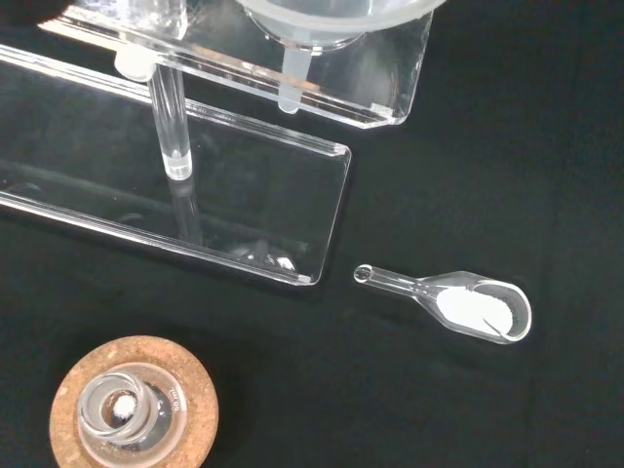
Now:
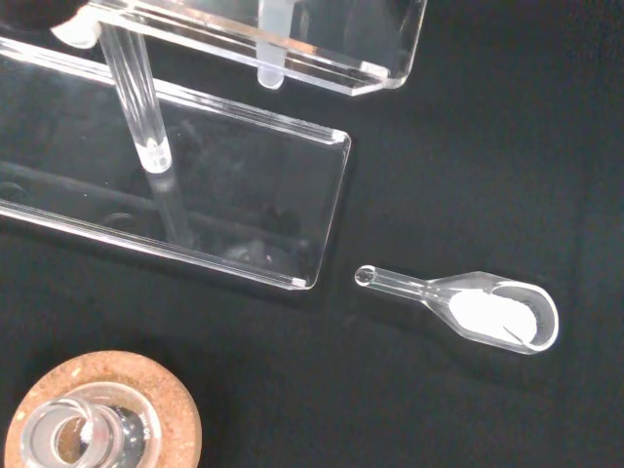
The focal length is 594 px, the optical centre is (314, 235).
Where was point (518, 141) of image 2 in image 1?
[499, 156]
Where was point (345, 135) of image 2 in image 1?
[346, 148]
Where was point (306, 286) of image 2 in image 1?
[311, 282]
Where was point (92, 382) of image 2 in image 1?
[126, 363]
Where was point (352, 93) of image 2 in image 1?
[363, 126]
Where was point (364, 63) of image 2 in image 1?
[373, 104]
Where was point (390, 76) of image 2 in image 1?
[394, 115]
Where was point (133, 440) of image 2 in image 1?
[161, 413]
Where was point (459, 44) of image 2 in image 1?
[448, 67]
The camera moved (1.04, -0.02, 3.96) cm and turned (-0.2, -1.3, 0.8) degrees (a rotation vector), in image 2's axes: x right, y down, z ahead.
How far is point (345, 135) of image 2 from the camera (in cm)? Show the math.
Match in image 1: (346, 148)
Lens distortion: small
Without the rotation = (346, 148) rotated by (0.2, 1.3, -0.8) degrees = (358, 145)
Parallax in x = 358 - 345 = 13 px
Pixels from centre = 358 - 314 = 44 px
Depth = (focal length * move right - pixels from centre * move ahead) / parallax = (594 * 1.04 - 44 * 3.96) / 13 = (617.76 - 174.24) / 13 = 443.52 / 13 = 34.1 cm
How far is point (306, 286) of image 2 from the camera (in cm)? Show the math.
Match in image 1: (311, 282)
Lens distortion: small
Without the rotation = (311, 282) rotated by (0.2, 1.3, -0.8) degrees = (325, 280)
Parallax in x = 325 - 306 = 19 px
Pixels from centre = 325 - 314 = 11 px
Depth = (focal length * move right - pixels from centre * move ahead) / parallax = (594 * 1.04 - 11 * 3.96) / 19 = (617.76 - 43.56) / 19 = 574.2 / 19 = 30.2 cm
